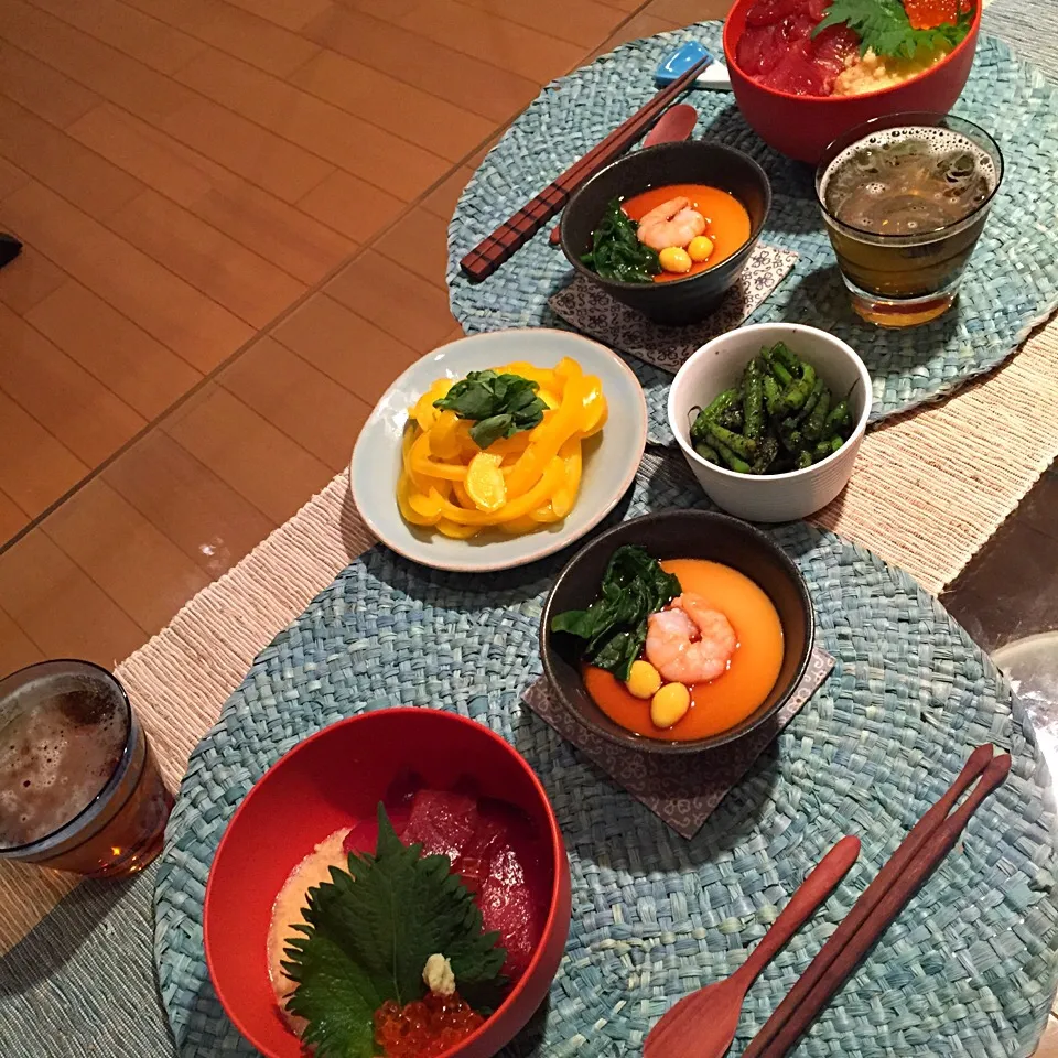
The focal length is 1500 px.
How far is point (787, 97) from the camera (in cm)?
71.8
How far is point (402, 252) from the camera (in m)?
0.909
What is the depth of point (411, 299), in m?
0.876
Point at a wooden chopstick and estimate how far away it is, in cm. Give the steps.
Location: (568, 184)
Edge pixels: (468, 274), (709, 58)
Apparent span = √((709 - 468)² + (274 - 58)²) = 324 px
Physical span ≈ 17.5 cm
Depth = focal length × physical span / apparent span = 1500 × 17.5 / 324 = 81.0 cm
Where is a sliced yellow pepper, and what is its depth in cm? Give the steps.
Location: (507, 463)
Edge pixels: (399, 505), (606, 410)
Apparent span = √((606 - 399)² + (505 - 410)²) = 228 px
Physical span ≈ 10.6 cm
Depth = focal length × physical span / apparent span = 1500 × 10.6 / 228 = 69.7 cm
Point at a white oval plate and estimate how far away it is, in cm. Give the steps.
Location: (493, 543)
Edge pixels: (356, 501), (643, 398)
Apparent span = √((643 - 356)² + (501 - 398)²) = 305 px
Physical span ≈ 14.4 cm
Depth = focal length × physical span / apparent span = 1500 × 14.4 / 305 = 70.8 cm
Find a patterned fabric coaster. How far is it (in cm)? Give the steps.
Location: (679, 775)
Edge pixels: (564, 737), (818, 689)
Apparent span = √((818 - 564)² + (737 - 689)²) = 258 px
Physical span ≈ 10.5 cm
Depth = focal length × physical span / apparent span = 1500 × 10.5 / 258 = 61.0 cm
